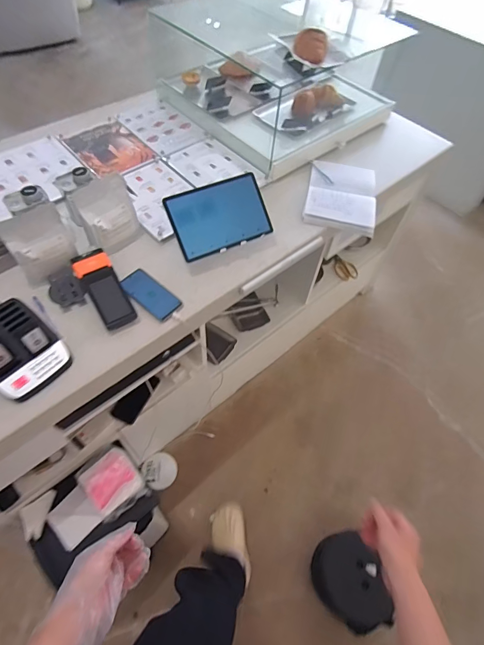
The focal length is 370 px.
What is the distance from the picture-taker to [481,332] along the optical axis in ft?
6.119

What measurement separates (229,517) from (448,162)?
228.6 centimetres

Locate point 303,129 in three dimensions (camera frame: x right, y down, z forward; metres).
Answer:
(0.200, -0.630, 1.195)

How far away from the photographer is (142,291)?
2.891ft

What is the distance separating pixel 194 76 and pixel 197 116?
0.540 feet

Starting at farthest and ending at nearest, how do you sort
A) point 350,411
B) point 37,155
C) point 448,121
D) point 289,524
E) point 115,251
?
point 448,121
point 350,411
point 289,524
point 37,155
point 115,251

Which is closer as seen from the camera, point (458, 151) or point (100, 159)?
point (100, 159)

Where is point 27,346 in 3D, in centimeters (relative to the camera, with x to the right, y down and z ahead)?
(-42.8, 4.7, 72.6)

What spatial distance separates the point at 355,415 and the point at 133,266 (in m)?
1.170

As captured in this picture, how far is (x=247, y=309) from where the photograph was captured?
1.459 meters

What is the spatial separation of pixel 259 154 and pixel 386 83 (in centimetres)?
130.5

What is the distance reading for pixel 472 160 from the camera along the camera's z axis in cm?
215.1

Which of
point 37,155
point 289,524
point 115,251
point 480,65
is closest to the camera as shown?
point 115,251

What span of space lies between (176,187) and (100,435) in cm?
75.4

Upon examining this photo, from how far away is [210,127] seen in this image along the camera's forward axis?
1227 mm

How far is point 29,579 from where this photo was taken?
130.6cm

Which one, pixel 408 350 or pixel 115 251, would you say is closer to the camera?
pixel 115 251

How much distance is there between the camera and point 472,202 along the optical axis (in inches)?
91.49

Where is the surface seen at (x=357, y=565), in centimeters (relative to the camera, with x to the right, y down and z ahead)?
(35.9, 75.9, 114.4)

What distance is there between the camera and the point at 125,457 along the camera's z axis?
990 mm

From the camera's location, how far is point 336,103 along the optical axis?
1267 millimetres

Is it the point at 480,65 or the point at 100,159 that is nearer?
the point at 100,159

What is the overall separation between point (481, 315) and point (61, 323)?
1949 millimetres
